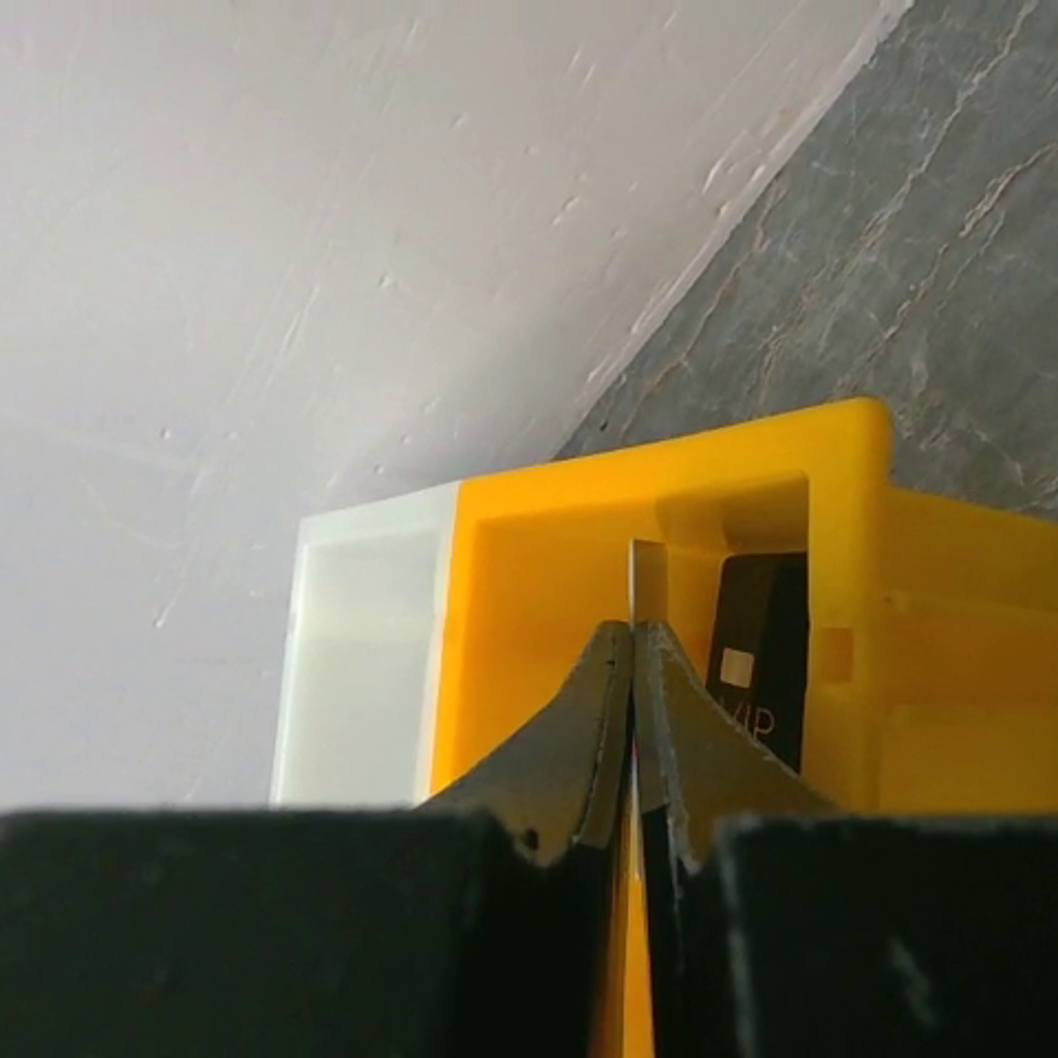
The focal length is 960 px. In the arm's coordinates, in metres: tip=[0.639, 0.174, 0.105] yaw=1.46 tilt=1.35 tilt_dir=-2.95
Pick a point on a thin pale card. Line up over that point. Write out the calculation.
Thin pale card: at (644, 578)
Going straight down, the gripper lands at: (964, 689)
Offset right in the picture: about -0.002 m
Offset up in the picture: about 0.011 m
Picture right, in the arm's axes = (cos(yaw), sin(yaw)) = (cos(1.46), sin(1.46)) = (0.111, 0.994)
Picture up, in the arm's axes = (-sin(yaw), cos(yaw)) = (-0.994, 0.111)
Move = offset right * picture right + offset up * picture up = -0.002 * (0.111, 0.994) + 0.011 * (-0.994, 0.111) = (-0.011, -0.001) m
Goal = tip + move = (0.639, 0.174) + (-0.011, -0.001) = (0.628, 0.173) m
Distance to move = sqrt((-0.011)^2 + (-0.001)^2) = 0.011 m
Lined up before moving (within 0.02 m)? 0.011 < 0.02, so yes
